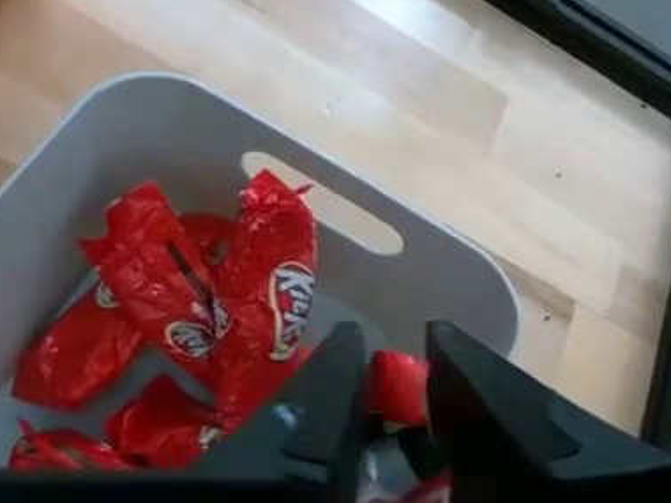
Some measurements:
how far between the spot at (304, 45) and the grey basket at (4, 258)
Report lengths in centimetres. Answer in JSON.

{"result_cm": 17.6}

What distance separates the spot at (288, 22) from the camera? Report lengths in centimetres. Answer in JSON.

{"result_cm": 28.1}

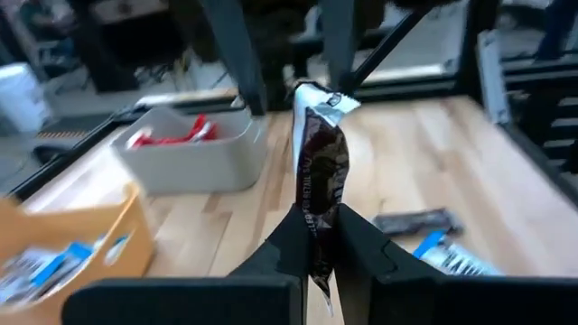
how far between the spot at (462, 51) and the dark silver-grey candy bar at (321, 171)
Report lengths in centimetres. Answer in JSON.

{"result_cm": 55.0}

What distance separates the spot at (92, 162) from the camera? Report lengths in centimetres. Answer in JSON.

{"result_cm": 53.0}

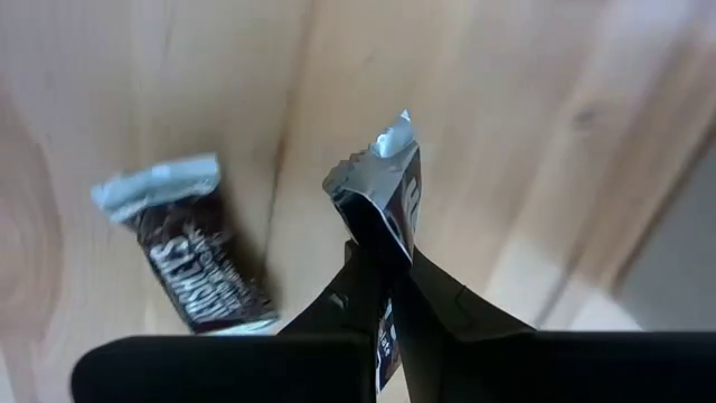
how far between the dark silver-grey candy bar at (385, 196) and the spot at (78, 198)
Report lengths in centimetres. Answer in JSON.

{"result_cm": 9.5}

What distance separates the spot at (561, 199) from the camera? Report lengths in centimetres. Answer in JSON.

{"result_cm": 14.7}

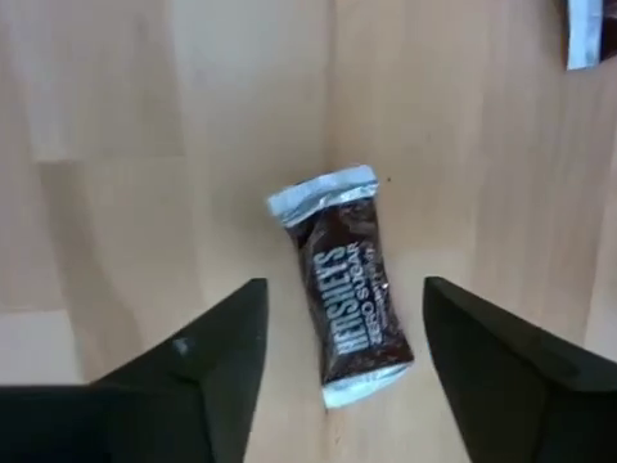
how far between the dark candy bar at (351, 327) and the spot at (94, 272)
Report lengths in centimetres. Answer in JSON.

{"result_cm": 8.4}

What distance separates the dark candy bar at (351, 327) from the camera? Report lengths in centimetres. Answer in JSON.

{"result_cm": 12.4}

